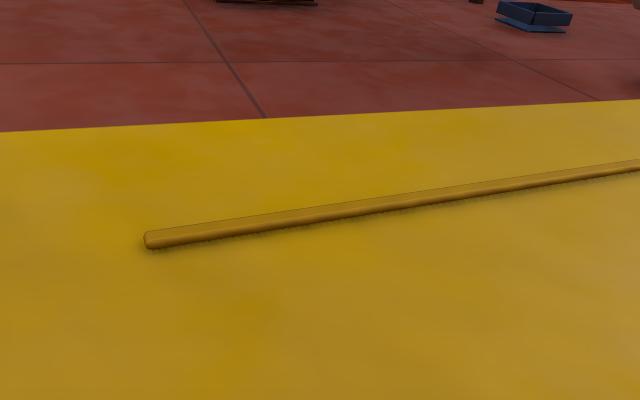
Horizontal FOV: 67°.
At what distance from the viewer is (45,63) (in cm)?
35.2

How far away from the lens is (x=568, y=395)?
0.133 m

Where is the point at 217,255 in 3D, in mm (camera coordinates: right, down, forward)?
(-35, 19, 166)

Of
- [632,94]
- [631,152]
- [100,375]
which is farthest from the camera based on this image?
[632,94]

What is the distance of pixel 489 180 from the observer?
23.5 cm

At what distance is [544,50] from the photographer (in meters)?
0.563

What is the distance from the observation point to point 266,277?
0.159 m

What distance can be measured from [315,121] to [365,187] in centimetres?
7.1

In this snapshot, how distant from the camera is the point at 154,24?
0.473 m

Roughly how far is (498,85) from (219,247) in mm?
342

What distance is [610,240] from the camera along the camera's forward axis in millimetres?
201

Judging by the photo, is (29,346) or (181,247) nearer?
(29,346)

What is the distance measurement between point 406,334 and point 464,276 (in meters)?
0.038

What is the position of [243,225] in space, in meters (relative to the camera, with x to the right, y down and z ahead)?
(-0.028, 0.009, 0.175)

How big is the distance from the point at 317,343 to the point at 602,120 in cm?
28.3

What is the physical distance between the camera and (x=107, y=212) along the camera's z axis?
18.0 centimetres

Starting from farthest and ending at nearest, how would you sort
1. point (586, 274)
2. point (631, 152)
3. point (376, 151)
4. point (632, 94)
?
point (632, 94) → point (631, 152) → point (376, 151) → point (586, 274)

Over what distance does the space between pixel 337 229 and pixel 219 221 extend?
0.146 feet

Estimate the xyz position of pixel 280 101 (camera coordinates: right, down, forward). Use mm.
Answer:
(-28, -69, 340)

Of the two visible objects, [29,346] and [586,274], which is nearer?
[29,346]

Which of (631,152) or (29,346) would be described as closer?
(29,346)

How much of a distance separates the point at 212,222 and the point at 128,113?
0.512 ft

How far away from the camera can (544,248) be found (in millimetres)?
191
